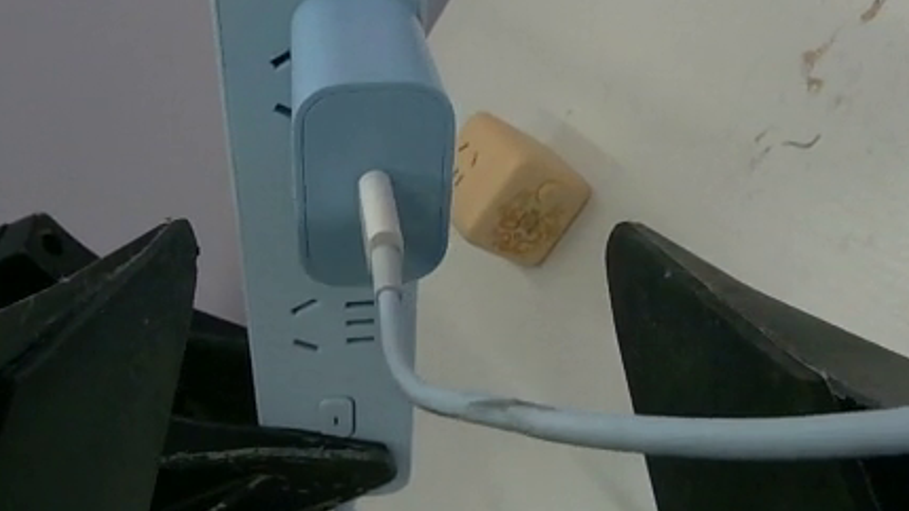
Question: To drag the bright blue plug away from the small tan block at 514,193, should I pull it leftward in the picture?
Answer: yes

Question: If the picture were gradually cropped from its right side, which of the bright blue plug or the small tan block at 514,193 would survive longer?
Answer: the bright blue plug

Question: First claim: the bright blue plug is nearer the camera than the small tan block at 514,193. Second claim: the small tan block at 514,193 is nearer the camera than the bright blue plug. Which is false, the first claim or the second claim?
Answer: the second claim

